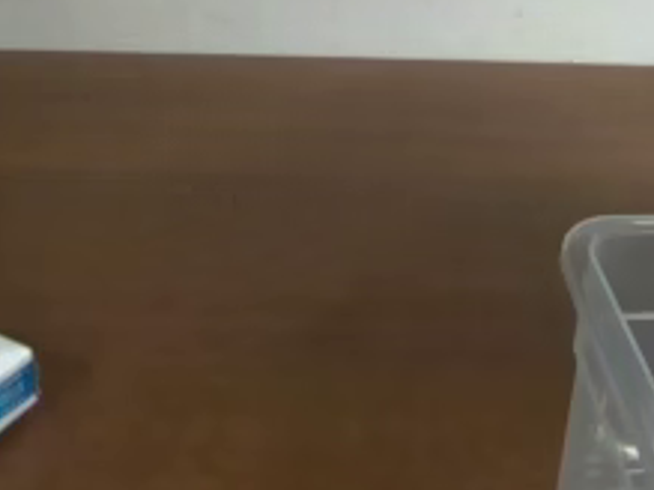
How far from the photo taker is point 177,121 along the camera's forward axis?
1.813 ft

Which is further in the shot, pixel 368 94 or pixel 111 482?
pixel 368 94

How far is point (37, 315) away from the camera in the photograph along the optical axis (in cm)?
40.0

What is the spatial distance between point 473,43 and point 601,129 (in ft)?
0.388

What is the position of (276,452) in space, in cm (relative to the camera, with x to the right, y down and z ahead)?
(-1.7, 7.1, 34.2)

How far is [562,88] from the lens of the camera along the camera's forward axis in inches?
24.15

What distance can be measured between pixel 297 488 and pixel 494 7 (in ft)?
1.307

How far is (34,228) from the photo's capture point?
453 mm

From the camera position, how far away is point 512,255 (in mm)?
451

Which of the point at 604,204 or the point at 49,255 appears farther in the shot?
the point at 604,204

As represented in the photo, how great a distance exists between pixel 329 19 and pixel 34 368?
1.177 ft

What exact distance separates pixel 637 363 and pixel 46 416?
0.695 feet

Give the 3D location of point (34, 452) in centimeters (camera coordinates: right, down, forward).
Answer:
(-10.0, 7.0, 33.6)

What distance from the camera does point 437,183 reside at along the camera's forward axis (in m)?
0.503

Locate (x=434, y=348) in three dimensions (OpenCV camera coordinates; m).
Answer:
(0.043, 0.041, 0.392)

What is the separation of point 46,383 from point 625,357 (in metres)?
0.218

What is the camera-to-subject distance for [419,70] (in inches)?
24.75

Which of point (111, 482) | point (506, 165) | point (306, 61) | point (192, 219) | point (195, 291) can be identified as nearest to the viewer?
point (111, 482)

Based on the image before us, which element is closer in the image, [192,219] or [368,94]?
[192,219]

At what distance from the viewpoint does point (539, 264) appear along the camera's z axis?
444mm

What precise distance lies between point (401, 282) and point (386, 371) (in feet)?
0.200

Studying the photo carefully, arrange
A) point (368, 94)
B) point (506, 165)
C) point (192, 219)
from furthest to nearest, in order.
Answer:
point (368, 94) → point (506, 165) → point (192, 219)

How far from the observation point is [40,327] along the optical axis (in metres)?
0.394
